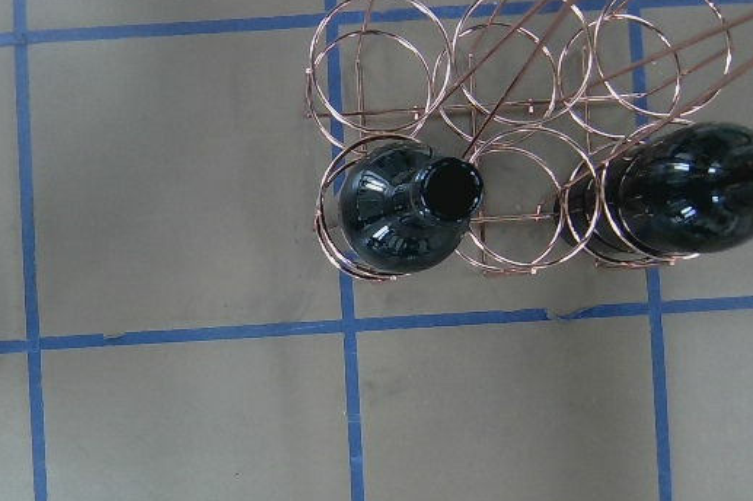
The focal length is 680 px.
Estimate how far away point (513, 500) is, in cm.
52.5
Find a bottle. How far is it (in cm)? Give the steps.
Position in the image: (408, 233)
Opposite edges: (379, 270), (430, 147)
Size in the image = sqrt((430 - 379)^2 + (270 - 147)^2) = 133 px
True size: about 7.0 cm
Distance from the camera = focal length * true size / size in the image = 680 * 7.0 / 133 = 35.8 cm
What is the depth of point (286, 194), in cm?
52.8
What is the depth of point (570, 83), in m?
0.53
